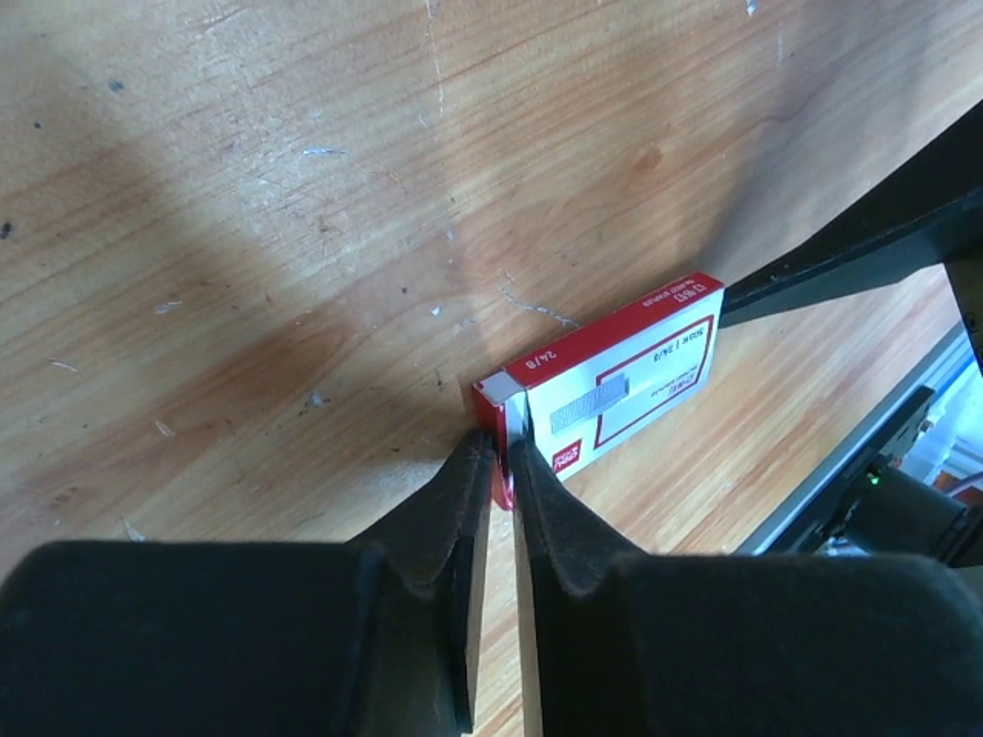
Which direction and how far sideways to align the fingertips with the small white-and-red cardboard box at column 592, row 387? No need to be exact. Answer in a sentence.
The lateral move that lines the hand up with the small white-and-red cardboard box at column 592, row 387 is 2 centimetres right.

